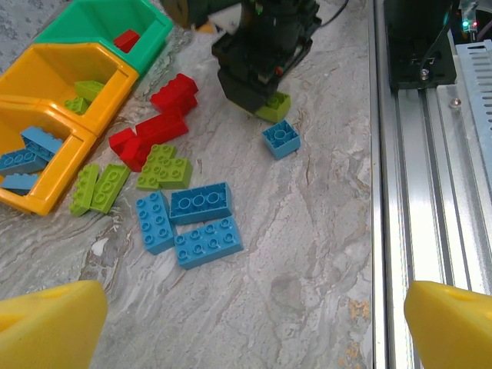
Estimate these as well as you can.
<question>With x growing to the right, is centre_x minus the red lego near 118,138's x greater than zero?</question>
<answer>Yes</answer>
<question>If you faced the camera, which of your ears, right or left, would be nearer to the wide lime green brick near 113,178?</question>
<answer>Right</answer>
